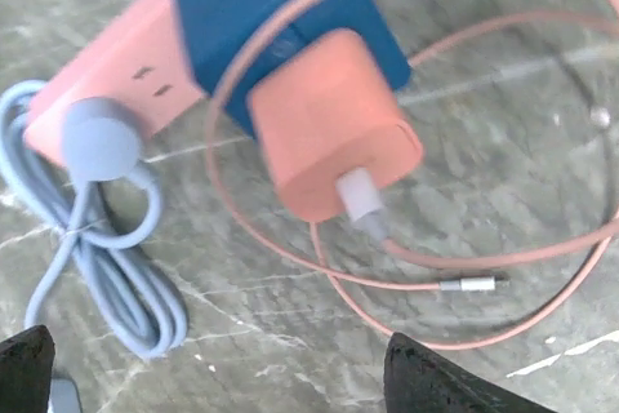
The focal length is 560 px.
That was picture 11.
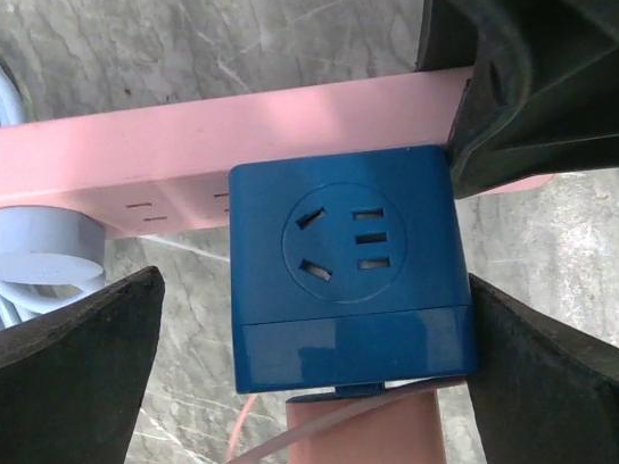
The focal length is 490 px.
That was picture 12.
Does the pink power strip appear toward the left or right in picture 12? left
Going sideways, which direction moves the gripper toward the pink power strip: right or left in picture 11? left
